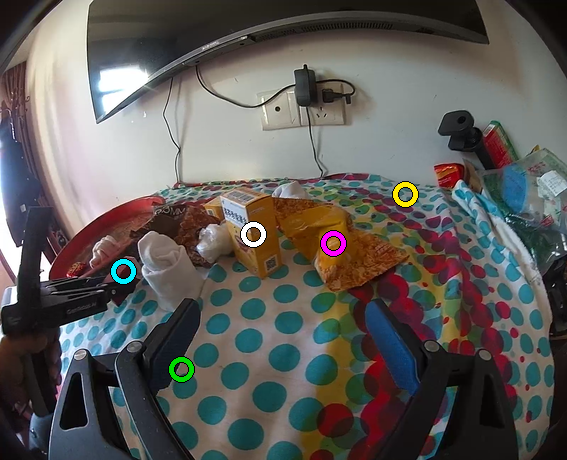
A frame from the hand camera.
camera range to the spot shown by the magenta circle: 18.5 centimeters
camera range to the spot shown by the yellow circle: 34.3 centimeters
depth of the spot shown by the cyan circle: 20.5 centimeters
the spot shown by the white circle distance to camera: 19.9 centimeters
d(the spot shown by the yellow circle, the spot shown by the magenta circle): 25.3 centimeters
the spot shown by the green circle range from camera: 14.8 centimeters
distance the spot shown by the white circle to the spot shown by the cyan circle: 16.6 centimeters
